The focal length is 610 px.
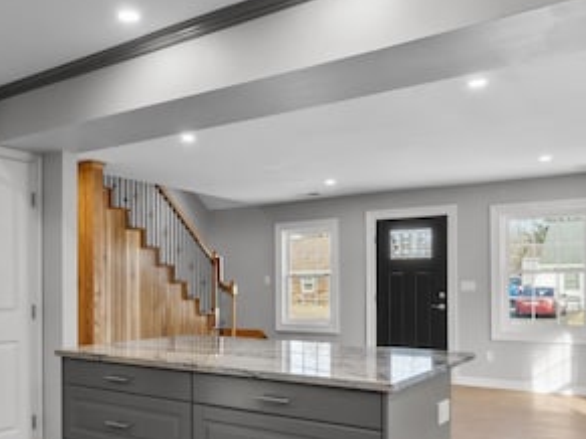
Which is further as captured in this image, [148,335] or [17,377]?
[148,335]

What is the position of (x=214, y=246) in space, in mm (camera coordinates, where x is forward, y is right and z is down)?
(9703, -1288, 456)

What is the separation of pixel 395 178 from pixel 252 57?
180 inches

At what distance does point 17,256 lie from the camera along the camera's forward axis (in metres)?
4.05

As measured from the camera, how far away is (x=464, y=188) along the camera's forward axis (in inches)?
306

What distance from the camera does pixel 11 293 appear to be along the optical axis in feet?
13.1

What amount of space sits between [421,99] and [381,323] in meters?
4.54

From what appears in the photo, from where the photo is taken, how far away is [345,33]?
263 cm

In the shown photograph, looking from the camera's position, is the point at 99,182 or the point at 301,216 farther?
the point at 301,216

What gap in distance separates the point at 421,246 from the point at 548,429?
3.17 m

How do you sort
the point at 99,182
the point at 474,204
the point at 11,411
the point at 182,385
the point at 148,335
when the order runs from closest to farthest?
the point at 182,385 → the point at 11,411 → the point at 99,182 → the point at 148,335 → the point at 474,204

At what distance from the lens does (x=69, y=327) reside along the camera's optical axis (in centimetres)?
409

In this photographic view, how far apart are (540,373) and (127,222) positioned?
16.3 ft

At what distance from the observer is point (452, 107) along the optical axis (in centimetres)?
448

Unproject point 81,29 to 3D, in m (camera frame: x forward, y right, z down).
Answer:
(3.08, -1.07, -0.94)

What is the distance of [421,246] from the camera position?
26.4 feet

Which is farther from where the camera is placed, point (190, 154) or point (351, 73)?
point (190, 154)

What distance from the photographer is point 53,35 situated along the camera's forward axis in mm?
3133

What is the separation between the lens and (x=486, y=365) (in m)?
7.50

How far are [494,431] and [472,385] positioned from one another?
2.38 meters

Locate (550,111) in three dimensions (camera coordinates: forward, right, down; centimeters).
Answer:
(463, 180, -74)

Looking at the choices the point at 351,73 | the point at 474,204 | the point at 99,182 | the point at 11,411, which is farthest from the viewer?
the point at 474,204

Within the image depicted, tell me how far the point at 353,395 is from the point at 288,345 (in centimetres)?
95
